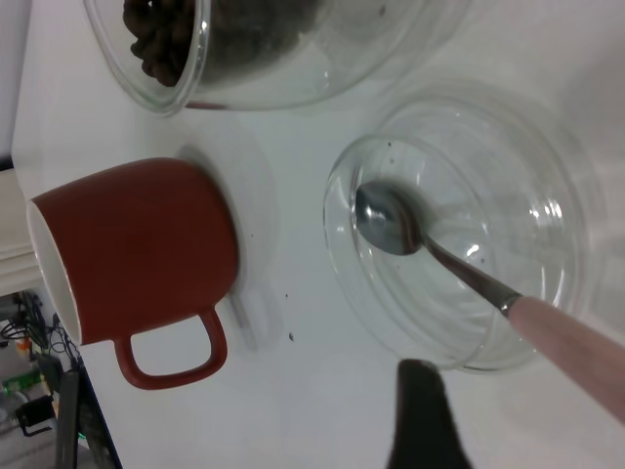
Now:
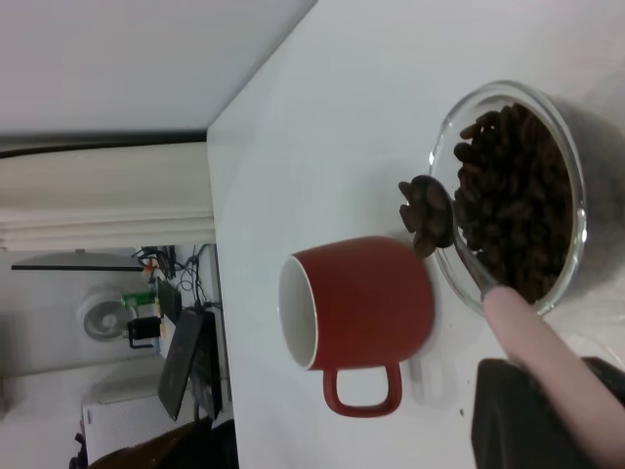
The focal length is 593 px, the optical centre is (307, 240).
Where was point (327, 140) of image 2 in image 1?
[95, 90]
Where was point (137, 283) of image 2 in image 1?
[16, 366]
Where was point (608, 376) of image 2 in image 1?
on the gripper
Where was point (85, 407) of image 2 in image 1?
out of view
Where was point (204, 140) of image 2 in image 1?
[11, 166]
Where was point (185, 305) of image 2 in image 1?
[65, 370]
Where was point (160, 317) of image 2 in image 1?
[50, 394]
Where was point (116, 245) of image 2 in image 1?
out of view
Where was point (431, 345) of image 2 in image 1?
[244, 274]
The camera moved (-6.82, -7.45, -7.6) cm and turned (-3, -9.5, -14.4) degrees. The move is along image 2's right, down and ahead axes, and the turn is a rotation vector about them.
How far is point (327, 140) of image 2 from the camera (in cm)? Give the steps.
Same point in image 1: (95, 90)
Lens distortion: small
With the camera's turn undone = (95, 90) rotated by (3, 9.5, 14.4) degrees = (243, 28)
Disparity in y = 28 - 140 = -112 px
Pixels from centre = 28 - 240 = -212 px
Depth = (focal length · move down - pixels from centre · move ahead) / disparity = (593 · (-7.45) - (-212) · (-7.6)) / (-112) = (-4417.85 - 1611.2) / (-112) = -6029.05 / (-112) = 53.8 cm
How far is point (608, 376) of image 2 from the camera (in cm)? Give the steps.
Same point in image 1: it moves with the camera, so can't triangulate
Estimated depth ≈ 11.2 cm
